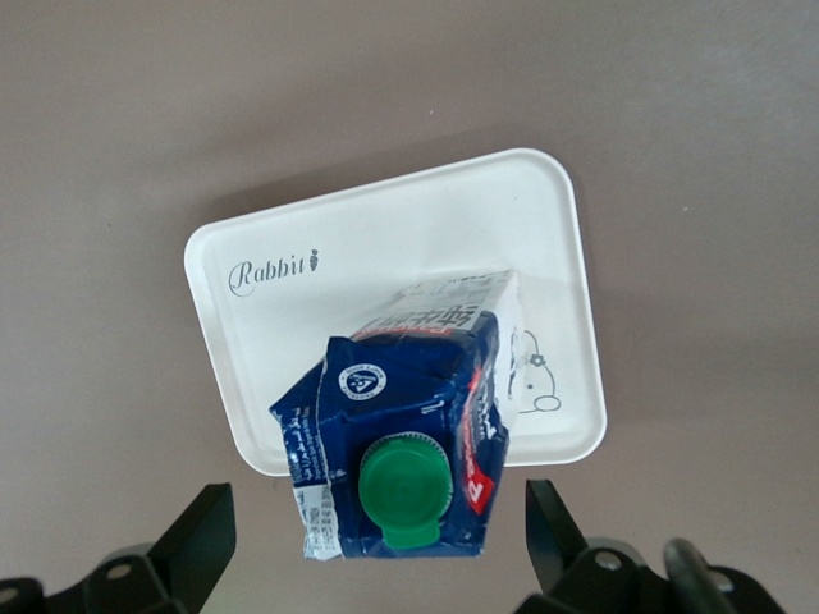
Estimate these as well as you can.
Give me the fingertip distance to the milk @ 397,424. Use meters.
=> about 0.022 meters
